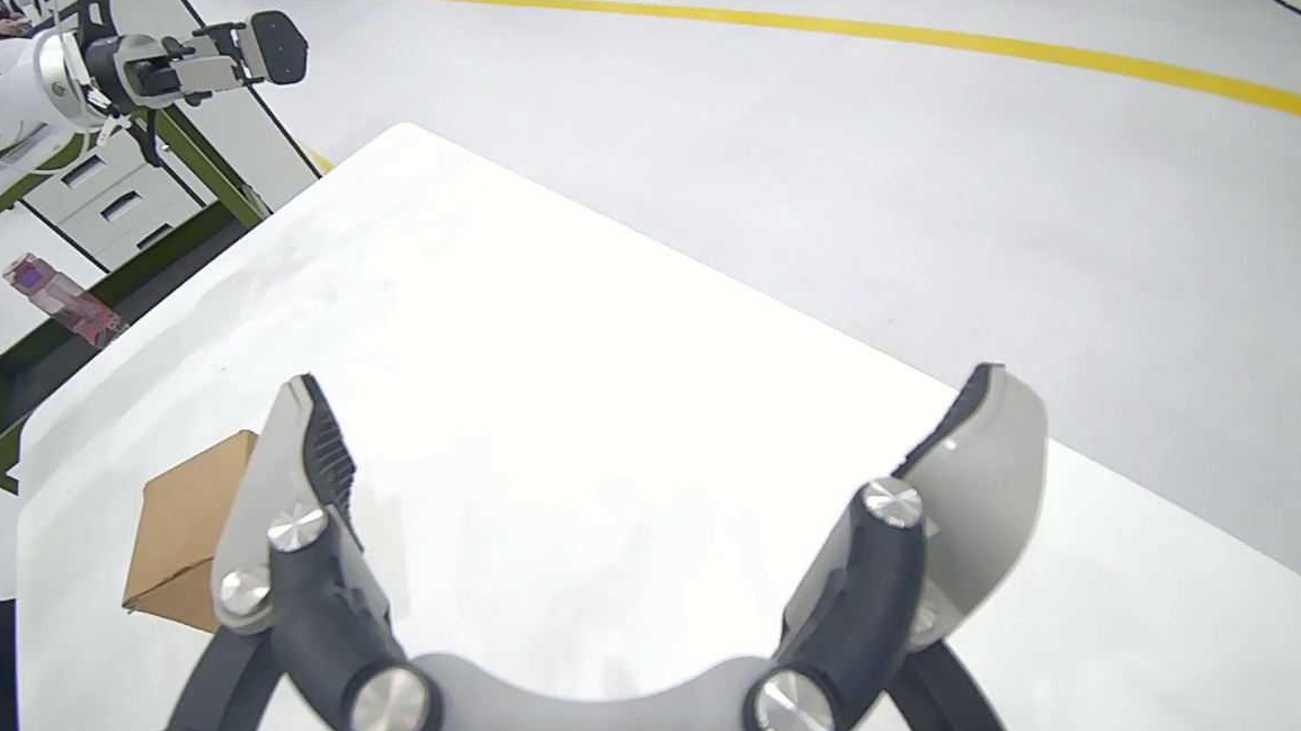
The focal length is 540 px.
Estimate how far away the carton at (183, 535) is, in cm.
30.2
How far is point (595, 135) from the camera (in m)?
1.73
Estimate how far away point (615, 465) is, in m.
0.32
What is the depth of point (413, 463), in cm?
36.8
